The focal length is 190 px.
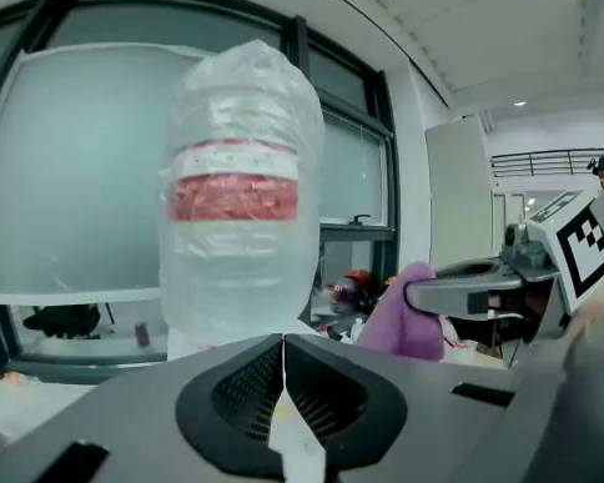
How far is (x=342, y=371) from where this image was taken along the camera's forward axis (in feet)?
0.22

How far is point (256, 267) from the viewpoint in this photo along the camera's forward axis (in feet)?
0.72

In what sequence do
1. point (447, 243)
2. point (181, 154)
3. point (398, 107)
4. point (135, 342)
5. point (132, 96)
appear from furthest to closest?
point (398, 107)
point (447, 243)
point (135, 342)
point (132, 96)
point (181, 154)

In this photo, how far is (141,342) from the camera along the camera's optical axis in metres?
0.78

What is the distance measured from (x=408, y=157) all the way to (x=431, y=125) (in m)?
0.37

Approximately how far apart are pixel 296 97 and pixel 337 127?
1137 millimetres

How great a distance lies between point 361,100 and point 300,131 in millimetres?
1690

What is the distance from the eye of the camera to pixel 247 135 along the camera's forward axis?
19.8 centimetres

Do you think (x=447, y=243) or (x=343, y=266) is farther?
(x=343, y=266)

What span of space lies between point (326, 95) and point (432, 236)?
1.18 meters

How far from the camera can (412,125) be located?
1.28 m

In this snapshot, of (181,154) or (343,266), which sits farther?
(343,266)

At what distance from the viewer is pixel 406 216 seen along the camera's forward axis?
137.8 cm

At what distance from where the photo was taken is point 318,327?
1.18 metres

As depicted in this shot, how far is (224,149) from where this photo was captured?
0.630 ft

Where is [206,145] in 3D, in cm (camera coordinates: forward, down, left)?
(18.9, -11.4, 10.9)

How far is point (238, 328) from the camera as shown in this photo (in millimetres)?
216

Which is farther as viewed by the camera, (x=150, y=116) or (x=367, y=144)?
(x=367, y=144)

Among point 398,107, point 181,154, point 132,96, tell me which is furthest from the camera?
point 398,107

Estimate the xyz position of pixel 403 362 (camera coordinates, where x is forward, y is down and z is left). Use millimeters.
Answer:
(71, 53, -46)

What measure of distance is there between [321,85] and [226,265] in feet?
4.99

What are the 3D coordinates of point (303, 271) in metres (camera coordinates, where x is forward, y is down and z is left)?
(0.281, 0.045, -0.003)

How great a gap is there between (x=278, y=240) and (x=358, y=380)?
0.611ft
